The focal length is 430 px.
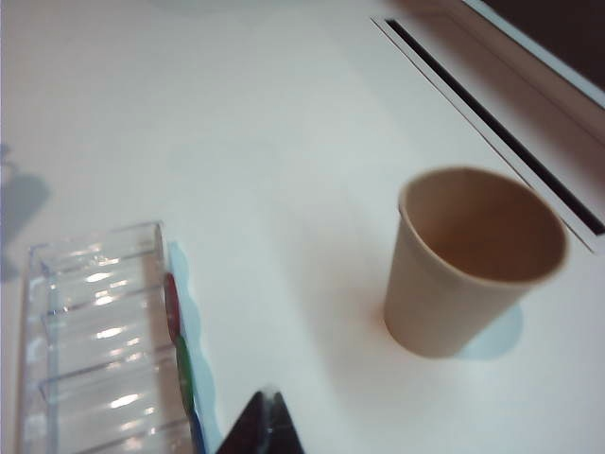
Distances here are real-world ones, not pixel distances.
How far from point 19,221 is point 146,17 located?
32.3 centimetres

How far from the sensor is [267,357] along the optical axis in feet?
0.79

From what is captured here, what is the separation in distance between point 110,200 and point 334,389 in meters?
0.20

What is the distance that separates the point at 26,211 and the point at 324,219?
0.21 metres

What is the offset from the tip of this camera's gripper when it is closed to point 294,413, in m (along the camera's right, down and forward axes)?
(0.002, 0.059, 0.126)

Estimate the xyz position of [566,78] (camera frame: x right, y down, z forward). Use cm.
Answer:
(28.2, -16.0, 47.1)

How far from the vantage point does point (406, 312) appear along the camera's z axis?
228 millimetres

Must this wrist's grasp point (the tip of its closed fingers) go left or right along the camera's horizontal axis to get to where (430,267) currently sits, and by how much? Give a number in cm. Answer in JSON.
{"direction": "right", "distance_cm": 6.2}

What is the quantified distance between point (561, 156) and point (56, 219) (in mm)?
411

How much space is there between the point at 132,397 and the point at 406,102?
348 mm

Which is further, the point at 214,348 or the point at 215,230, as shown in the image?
the point at 215,230

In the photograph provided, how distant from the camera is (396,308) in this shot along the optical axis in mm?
238

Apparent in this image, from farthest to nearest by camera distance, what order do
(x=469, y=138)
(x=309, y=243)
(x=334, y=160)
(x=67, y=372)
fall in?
(x=469, y=138)
(x=334, y=160)
(x=309, y=243)
(x=67, y=372)

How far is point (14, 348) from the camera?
23.3 centimetres

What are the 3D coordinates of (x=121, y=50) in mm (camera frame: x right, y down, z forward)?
(-194, -183, 451)

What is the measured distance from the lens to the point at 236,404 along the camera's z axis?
8.77 inches

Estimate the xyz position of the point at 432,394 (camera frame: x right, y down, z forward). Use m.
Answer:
(0.067, 0.091, 0.234)

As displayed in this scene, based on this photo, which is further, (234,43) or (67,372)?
(234,43)

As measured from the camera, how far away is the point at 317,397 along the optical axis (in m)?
0.23

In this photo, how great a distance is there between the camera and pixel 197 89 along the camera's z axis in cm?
41.4

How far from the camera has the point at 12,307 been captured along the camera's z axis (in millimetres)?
249

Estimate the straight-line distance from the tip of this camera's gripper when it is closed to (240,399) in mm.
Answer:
142

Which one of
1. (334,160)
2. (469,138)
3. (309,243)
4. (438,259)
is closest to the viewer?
(438,259)

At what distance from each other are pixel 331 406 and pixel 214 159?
8.33 inches

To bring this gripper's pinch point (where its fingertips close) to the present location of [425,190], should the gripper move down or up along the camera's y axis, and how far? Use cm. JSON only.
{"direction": "up", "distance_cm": 5.5}

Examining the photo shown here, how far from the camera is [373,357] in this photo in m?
0.24
